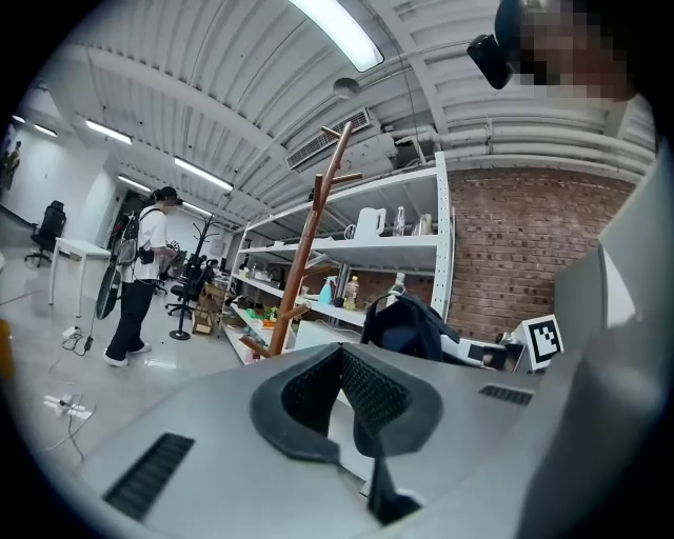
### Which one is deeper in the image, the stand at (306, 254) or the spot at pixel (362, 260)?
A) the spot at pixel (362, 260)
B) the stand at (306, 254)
A

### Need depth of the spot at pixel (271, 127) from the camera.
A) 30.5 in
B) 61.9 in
B

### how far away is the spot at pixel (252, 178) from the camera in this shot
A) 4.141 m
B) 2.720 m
B

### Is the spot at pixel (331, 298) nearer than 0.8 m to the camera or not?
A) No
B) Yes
A

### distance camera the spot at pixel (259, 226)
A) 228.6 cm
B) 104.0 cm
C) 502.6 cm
A

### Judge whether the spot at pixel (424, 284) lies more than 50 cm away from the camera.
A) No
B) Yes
B

